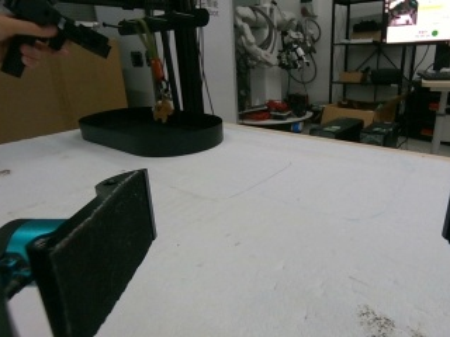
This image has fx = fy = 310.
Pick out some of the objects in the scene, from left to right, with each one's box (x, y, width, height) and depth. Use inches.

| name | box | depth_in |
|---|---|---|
| cardboard box | [321, 104, 54, 22] | 105.7 |
| cardboard box | [336, 94, 70, 28] | 98.7 |
| cardboard box | [339, 72, 27, 11] | 118.1 |
| cardboard box | [350, 31, 31, 11] | 109.7 |

